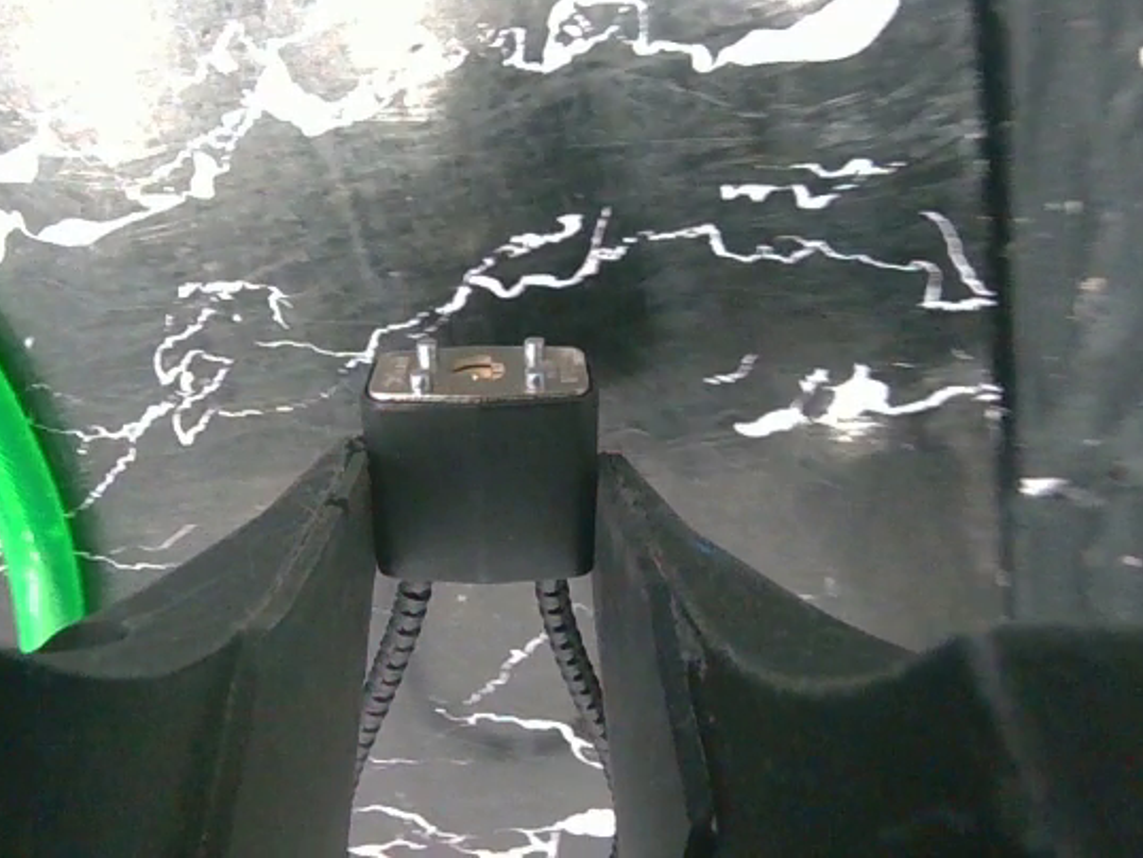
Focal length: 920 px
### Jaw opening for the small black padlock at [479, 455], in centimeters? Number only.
3.2

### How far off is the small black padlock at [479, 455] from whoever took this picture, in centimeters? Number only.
12.9

